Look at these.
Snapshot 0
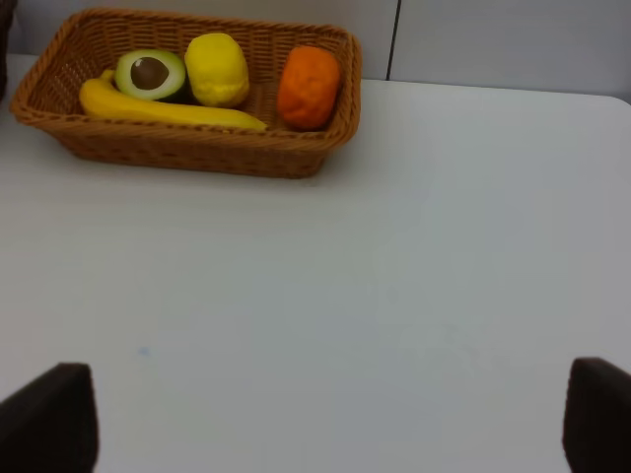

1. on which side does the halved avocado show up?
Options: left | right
left
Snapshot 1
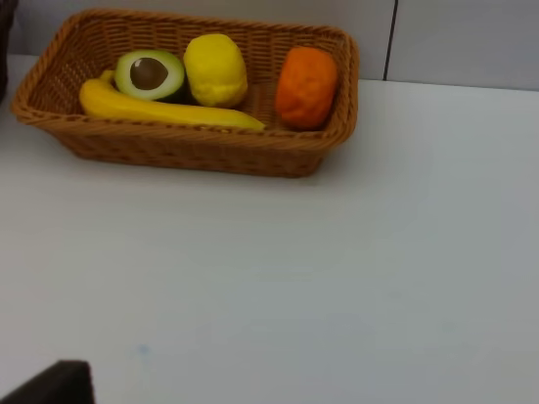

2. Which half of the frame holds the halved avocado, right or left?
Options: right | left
left
